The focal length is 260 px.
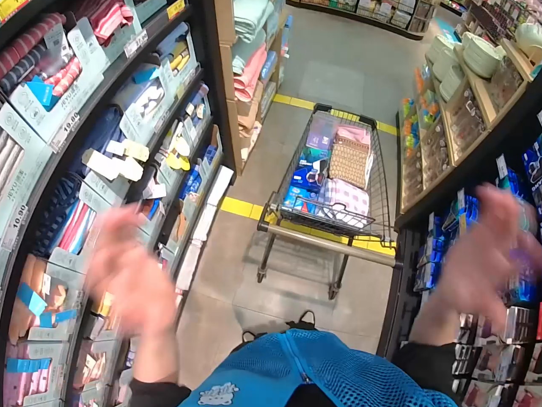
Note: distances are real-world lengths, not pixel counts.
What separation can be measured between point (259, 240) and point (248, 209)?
0.215m

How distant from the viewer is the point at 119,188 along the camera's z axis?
23.77 inches

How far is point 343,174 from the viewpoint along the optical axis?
43.57 inches

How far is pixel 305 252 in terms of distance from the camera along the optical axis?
1631 mm

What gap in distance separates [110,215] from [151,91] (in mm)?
370

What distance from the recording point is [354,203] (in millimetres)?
1075

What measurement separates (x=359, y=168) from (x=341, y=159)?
98 millimetres

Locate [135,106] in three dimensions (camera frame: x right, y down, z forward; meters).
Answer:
(-0.358, -0.259, 0.588)

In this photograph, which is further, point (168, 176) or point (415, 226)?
point (415, 226)

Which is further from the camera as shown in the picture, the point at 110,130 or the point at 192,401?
the point at 110,130

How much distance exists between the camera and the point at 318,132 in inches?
46.78

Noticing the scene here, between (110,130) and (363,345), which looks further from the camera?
(363,345)

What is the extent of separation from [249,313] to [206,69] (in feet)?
4.312

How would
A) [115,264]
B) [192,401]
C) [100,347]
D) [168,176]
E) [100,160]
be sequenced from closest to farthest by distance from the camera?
[115,264] → [192,401] → [100,160] → [100,347] → [168,176]

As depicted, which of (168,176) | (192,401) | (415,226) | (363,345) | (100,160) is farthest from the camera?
(415,226)

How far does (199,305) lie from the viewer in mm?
1451

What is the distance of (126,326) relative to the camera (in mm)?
192

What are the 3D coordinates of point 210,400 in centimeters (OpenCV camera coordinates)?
(-7.0, 24.2, 24.5)

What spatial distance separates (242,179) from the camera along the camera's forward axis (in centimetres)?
178.7

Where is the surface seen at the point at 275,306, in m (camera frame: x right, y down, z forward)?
(0.029, 0.620, 1.477)

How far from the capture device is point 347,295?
151.5cm

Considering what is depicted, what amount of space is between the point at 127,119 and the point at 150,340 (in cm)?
53.6

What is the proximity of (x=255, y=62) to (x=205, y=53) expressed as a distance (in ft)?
1.154
